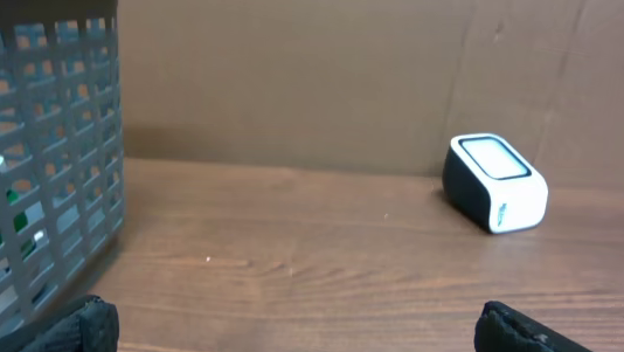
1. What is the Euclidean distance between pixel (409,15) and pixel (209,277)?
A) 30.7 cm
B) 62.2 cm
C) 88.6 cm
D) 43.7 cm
D
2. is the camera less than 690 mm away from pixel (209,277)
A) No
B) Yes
B
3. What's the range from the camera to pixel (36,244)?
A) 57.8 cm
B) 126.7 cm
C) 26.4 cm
C
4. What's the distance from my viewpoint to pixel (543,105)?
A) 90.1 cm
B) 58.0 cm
B
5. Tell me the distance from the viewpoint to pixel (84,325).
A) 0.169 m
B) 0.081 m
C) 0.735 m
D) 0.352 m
B
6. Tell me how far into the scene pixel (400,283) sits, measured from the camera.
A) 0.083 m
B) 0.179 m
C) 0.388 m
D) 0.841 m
C
